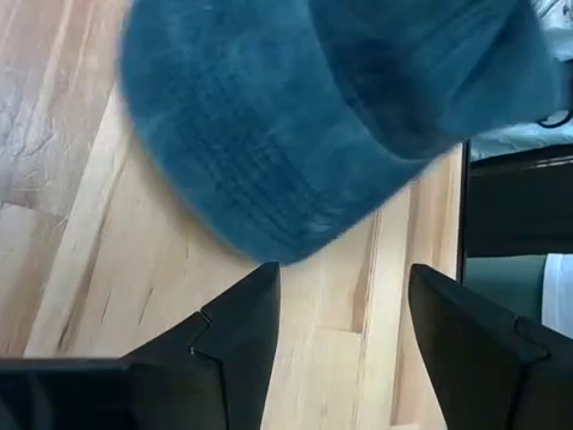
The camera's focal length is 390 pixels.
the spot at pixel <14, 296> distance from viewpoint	11.8 centimetres
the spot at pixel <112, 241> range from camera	13.9 centimetres
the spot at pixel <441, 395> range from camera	8.4 centimetres
